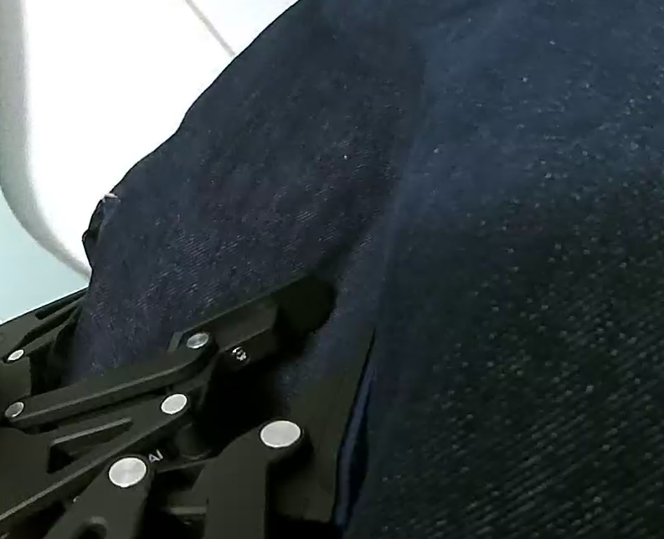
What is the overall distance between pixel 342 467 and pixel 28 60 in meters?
0.577

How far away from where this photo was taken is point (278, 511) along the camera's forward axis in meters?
0.073

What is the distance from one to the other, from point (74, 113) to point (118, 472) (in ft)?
1.794

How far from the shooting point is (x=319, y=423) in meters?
0.088

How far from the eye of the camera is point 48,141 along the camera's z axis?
0.508 metres

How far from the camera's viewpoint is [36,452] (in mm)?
112

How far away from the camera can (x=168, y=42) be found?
559mm

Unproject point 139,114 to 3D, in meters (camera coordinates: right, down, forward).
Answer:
(-0.234, -0.172, 0.564)

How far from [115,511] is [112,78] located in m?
0.570

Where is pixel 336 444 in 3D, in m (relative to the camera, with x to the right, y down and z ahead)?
(0.000, 0.029, 0.083)

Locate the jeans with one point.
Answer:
(604, 236)

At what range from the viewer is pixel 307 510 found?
7.2 centimetres

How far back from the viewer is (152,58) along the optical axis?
21.77 inches

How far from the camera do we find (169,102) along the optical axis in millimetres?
581
